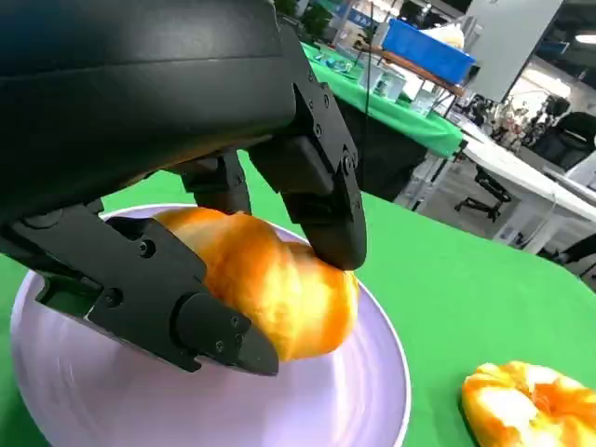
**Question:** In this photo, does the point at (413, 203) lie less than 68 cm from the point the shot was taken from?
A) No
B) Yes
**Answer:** A

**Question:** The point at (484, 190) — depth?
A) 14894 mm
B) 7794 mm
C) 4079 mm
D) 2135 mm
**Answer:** C

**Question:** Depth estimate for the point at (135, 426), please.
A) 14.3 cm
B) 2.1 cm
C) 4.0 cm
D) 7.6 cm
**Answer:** A

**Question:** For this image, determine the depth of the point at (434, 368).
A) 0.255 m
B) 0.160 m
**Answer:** A

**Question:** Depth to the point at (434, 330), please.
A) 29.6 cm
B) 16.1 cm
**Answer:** A

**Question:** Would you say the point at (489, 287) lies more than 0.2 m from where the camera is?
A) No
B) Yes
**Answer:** B

